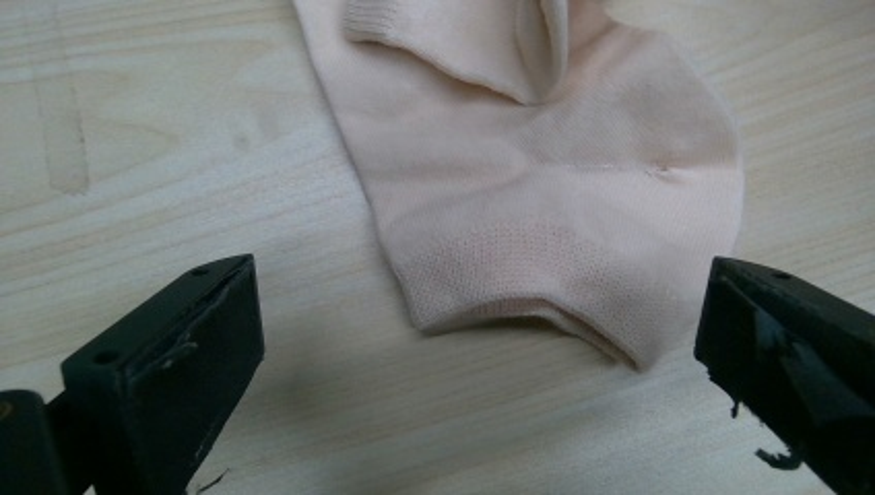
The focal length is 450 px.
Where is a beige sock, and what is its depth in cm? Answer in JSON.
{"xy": [558, 203], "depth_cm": 12.3}
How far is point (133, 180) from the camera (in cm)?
11.9
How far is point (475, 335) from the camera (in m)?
0.119
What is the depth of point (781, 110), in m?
0.135
